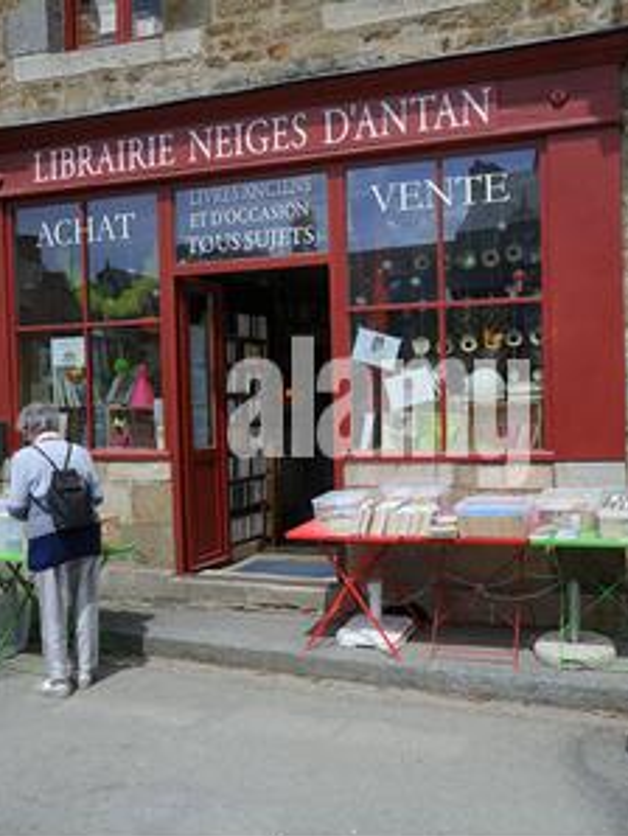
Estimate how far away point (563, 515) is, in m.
4.715
